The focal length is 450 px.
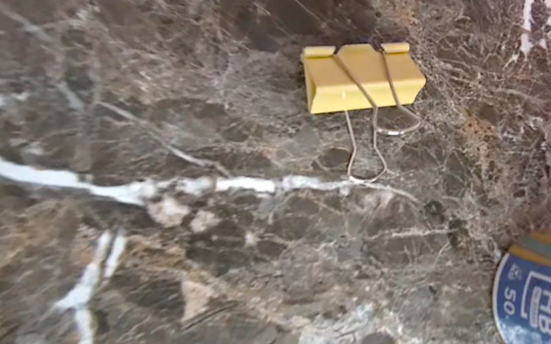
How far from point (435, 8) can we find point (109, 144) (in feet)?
0.51

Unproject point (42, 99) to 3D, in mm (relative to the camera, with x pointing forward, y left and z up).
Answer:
(193, 81, 26)

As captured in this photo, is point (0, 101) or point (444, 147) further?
point (444, 147)

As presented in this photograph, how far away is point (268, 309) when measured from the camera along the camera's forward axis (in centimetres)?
20.4

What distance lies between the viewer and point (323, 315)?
207 mm

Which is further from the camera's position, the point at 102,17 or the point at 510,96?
the point at 510,96

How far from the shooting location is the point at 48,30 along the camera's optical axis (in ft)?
0.63

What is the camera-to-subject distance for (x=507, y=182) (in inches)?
8.59

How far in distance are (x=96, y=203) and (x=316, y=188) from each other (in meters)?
0.08

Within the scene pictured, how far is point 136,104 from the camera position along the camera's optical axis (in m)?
0.20

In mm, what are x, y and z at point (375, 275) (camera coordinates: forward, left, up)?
(210, -48, -46)

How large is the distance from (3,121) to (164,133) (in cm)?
5.1

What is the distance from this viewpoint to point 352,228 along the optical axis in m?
0.21

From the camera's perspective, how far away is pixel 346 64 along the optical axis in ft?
0.64

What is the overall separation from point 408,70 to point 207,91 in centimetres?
8.7

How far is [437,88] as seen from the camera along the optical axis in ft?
0.70

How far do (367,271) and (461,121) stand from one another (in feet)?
0.28

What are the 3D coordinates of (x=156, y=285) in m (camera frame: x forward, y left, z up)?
(0.199, 0.044, -0.042)

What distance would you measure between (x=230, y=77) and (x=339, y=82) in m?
0.05

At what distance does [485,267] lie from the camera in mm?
217
